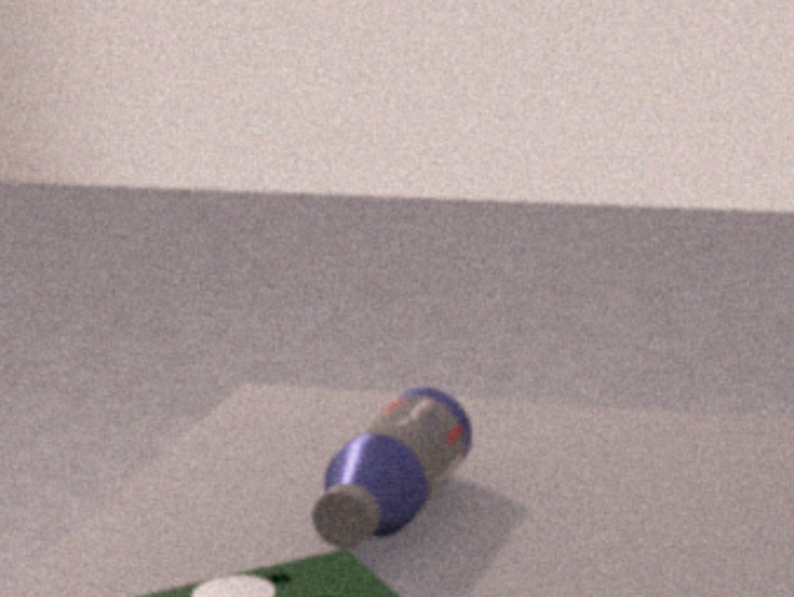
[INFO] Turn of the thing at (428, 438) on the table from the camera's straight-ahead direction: 20°
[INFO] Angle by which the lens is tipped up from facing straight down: 75°
